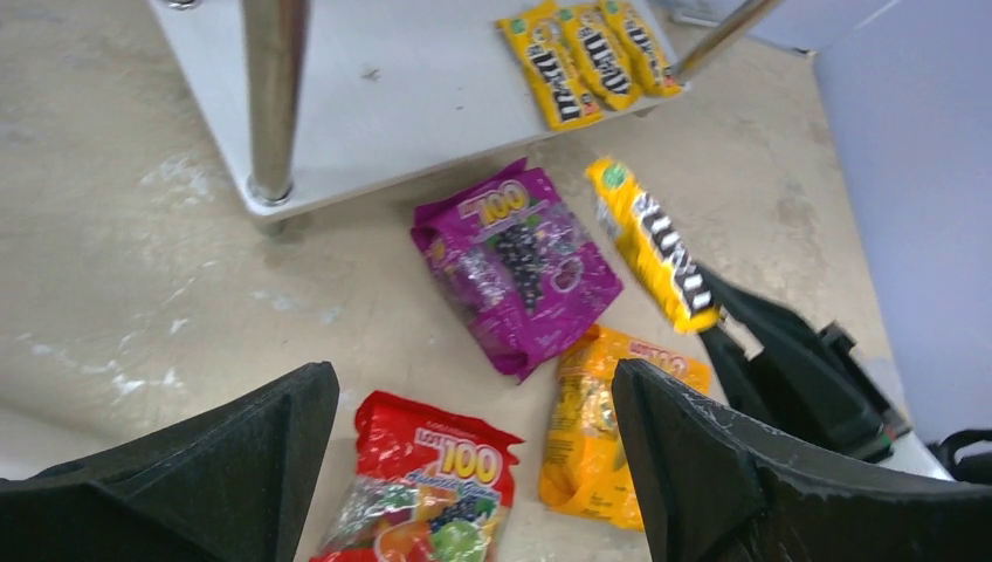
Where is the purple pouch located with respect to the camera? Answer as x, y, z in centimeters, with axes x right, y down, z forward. 1.3, -1.7, 44.2
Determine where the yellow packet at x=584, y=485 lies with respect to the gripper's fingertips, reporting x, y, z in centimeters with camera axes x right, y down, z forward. 7.2, 13.4, 25.2
